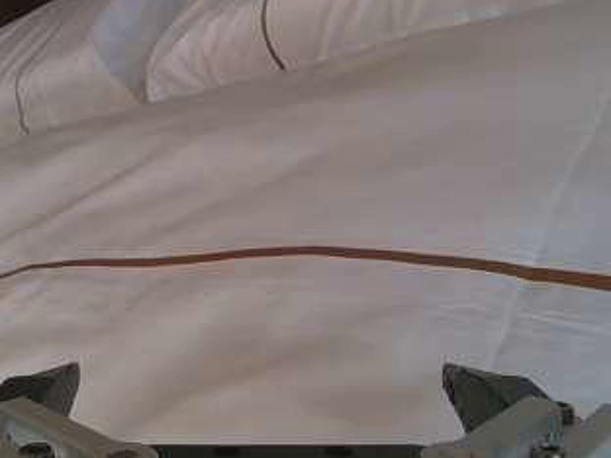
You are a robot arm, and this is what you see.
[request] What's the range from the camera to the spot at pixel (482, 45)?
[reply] around 38.6 cm
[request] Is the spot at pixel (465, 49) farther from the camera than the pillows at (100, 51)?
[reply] no
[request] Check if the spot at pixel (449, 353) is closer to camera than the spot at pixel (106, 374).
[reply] yes
